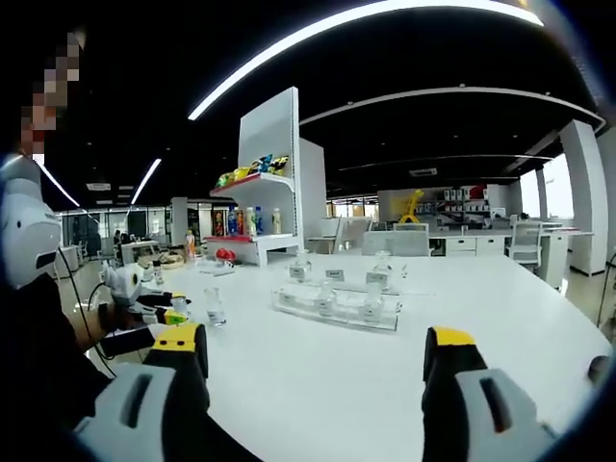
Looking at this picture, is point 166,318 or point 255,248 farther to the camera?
point 255,248

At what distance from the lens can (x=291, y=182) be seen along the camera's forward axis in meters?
1.341

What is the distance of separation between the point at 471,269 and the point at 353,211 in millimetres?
5138

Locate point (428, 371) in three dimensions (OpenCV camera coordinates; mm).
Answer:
(57, 70, 73)

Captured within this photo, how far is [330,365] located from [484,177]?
6.569 m

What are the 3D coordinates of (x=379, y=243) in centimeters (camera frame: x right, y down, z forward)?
(42.6, 7.9, 131.3)

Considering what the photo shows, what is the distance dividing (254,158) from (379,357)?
5.536ft

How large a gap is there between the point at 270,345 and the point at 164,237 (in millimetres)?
7751

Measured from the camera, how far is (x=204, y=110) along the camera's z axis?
2.047 metres

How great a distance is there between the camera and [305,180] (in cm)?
346.2

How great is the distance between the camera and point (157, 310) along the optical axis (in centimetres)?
29.0

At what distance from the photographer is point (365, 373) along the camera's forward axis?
0.828 feet

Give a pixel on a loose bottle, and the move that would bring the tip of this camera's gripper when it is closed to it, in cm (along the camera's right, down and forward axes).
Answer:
[214,306], offset (-25.1, 12.0, 28.5)

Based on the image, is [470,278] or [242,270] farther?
[242,270]

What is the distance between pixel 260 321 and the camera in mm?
454

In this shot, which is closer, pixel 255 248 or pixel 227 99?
pixel 255 248

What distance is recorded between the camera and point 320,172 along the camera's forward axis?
3864 mm

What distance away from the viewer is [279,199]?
1.413 metres
